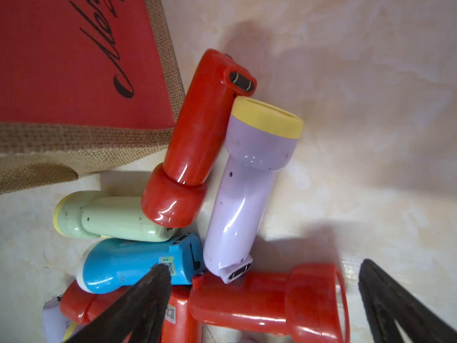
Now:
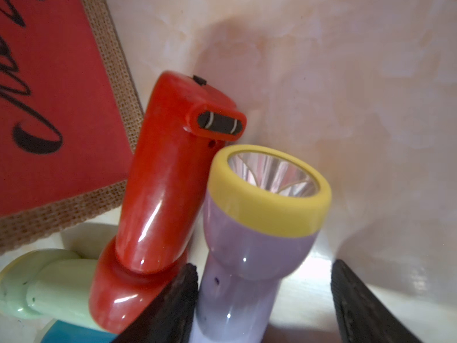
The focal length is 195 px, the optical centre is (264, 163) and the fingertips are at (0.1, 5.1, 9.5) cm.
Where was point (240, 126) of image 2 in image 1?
[253, 87]
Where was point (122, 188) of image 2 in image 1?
[165, 133]
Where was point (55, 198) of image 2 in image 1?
[130, 126]
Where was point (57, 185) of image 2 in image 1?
[131, 119]
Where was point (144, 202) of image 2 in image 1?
[190, 129]
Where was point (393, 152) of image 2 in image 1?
[347, 107]
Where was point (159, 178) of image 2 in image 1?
[202, 114]
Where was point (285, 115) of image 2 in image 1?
[282, 84]
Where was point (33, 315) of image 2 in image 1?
[85, 234]
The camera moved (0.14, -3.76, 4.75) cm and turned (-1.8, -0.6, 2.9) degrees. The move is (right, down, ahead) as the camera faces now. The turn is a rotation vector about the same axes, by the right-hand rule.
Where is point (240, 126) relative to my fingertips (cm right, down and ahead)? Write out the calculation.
Match in image 1: (253, 87)
Lens distortion: small, but non-square pixels can throw off triangulation
Depth by eye ≈ 8.9 cm
Right of the camera ≈ -1.1 cm
Down from the camera ≈ -1.5 cm
From the fingertips = (right, down, depth) - fingertips = (-1.1, -1.5, 8.9) - (0.1, 5.1, 9.5) = (-1.2, -6.6, -0.6) cm
Would closing now pinch that exact spot? no
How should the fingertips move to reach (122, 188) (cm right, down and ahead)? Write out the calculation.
Match in image 1: (165, 133)
Lens distortion: small, but non-square pixels can throw off triangulation
Depth by eye ≈ 11.5 cm
Right of the camera = (x - centre x) × depth / focal length = (122 - 264) × 11.5 / 195 = -8.4 cm
Down from the camera = (y - centre y) × depth / focal length = (188 - 163) × 11.5 / 195 = 1.5 cm
From the fingertips = (right, down, depth) - fingertips = (-8.4, 1.5, 11.5) - (0.1, 5.1, 9.5) = (-8.5, -3.6, 2.0) cm
Would closing now pinch that exact spot? no
